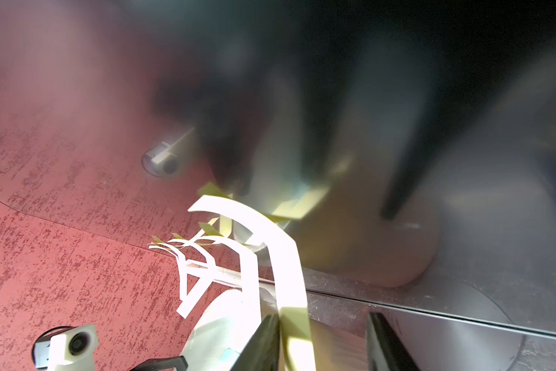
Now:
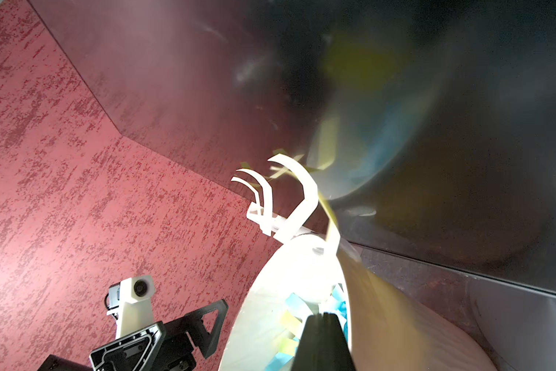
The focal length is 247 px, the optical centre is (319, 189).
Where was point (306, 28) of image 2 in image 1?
moved
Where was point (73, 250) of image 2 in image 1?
out of view
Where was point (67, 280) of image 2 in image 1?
out of view
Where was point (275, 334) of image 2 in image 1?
out of view
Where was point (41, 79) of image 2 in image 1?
out of view
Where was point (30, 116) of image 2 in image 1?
out of view
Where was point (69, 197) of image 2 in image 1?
out of view
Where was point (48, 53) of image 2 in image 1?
out of view
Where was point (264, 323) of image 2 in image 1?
out of view
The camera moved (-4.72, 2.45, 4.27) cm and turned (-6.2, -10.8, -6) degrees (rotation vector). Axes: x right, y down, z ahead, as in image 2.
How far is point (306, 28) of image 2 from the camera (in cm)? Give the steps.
In image 1: it moved, so can't triangulate
Depth by eye ~ 6.9 cm
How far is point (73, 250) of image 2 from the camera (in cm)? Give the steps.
In image 1: out of view, so can't triangulate
Depth by eye ~ 57.4 cm
